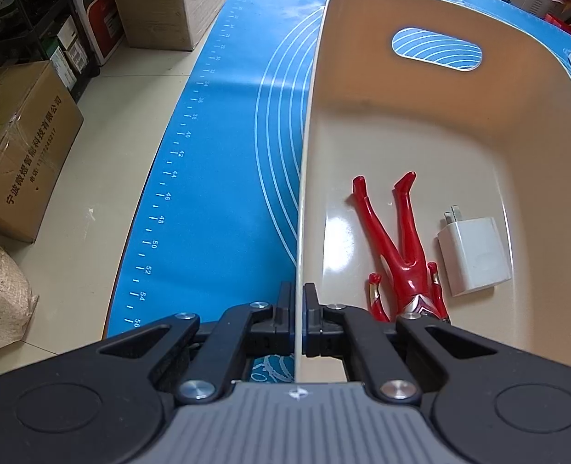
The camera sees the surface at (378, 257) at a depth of 24.0 cm.
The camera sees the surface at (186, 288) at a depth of 23.0 cm.
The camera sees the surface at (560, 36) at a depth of 40.0 cm.
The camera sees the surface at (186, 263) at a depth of 23.6 cm.
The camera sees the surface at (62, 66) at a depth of 71.7 cm.
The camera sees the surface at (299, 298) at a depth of 11.4 cm.
